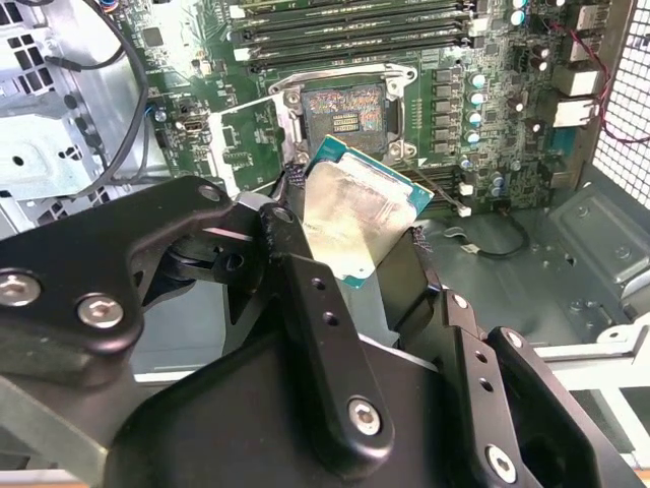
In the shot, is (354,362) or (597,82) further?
(597,82)

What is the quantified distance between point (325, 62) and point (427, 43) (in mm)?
68

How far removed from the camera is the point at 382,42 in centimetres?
26.3

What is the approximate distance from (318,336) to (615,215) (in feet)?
0.81

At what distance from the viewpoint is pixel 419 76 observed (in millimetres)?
275

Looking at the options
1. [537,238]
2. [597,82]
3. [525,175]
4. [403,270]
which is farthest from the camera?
[525,175]

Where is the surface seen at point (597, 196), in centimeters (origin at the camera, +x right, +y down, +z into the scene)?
(17.9, -3.0, 26.0)

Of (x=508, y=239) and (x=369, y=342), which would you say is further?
(x=508, y=239)

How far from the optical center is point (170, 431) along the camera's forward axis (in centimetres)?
5.3

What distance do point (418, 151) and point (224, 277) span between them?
23.7cm

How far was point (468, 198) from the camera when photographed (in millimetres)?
311

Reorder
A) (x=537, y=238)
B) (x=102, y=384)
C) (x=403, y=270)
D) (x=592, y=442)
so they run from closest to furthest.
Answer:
(x=102, y=384)
(x=592, y=442)
(x=403, y=270)
(x=537, y=238)

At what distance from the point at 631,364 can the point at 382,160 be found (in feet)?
0.66

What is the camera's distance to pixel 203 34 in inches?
10.35

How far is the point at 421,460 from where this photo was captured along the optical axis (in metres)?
0.07

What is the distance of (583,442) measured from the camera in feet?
0.27

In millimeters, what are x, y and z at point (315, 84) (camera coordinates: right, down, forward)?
(-5, -109, 278)

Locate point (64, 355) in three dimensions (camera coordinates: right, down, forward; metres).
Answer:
(-0.036, 0.016, 0.055)

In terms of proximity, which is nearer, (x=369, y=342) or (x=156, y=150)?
(x=369, y=342)

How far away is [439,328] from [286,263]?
4.6 centimetres

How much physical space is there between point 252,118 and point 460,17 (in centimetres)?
15.4

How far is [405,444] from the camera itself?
0.07 metres

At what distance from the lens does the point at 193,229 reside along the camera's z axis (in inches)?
3.75
